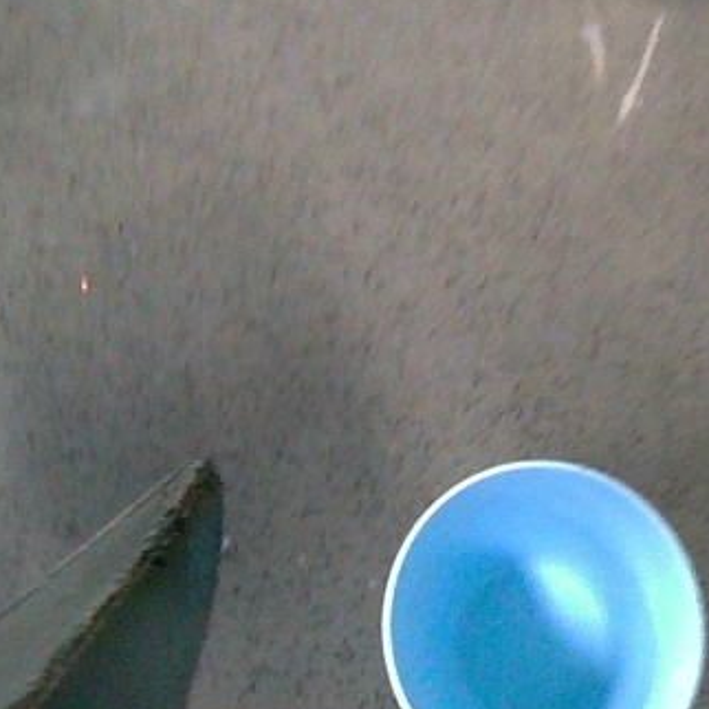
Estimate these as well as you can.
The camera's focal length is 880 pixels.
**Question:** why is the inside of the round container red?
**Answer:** the inside of the round container isn't red, it's blue.

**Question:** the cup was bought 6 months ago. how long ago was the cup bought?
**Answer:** 6 months ago

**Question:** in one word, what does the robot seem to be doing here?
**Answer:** reaching

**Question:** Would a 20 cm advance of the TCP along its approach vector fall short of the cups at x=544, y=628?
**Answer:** No.

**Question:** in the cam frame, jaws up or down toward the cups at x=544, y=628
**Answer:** down

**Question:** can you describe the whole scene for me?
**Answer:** a round blue cup with a pale rim is at the bottom right, seen from above over a speckled grey-brown surface. a dark, worn gripper finger pokes in from the bottom left. there are a couple of pale streaks near the top right and a tiny orange speck on the left.

